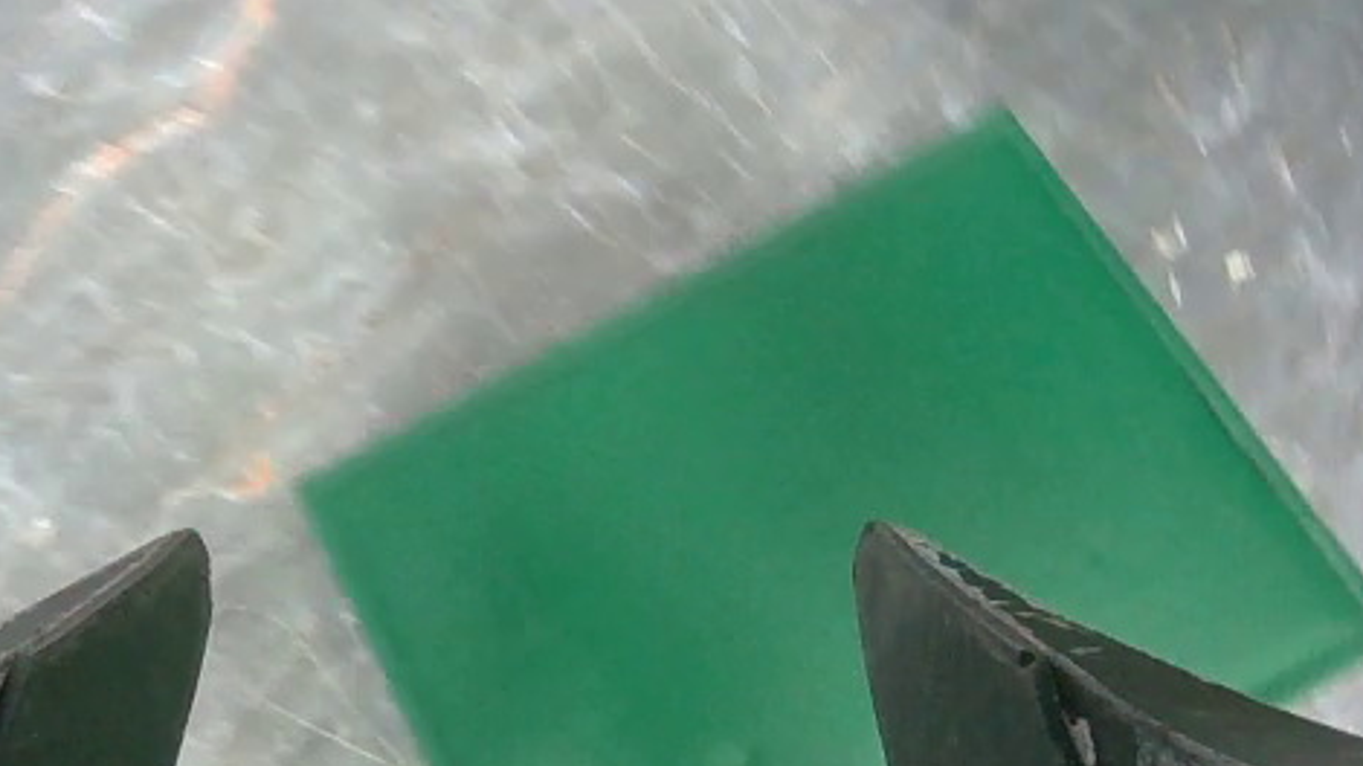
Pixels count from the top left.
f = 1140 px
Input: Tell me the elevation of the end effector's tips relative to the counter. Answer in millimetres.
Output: 238mm
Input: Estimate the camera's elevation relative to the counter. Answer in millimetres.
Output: 386mm
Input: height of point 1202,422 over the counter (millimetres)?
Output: 90mm
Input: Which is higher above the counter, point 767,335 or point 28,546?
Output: point 767,335
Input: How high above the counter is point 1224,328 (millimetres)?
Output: 0mm
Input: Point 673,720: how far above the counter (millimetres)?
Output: 91mm
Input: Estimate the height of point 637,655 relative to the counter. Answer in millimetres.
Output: 91mm
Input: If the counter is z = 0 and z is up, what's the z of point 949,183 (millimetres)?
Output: 88mm
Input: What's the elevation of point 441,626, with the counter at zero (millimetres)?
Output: 90mm
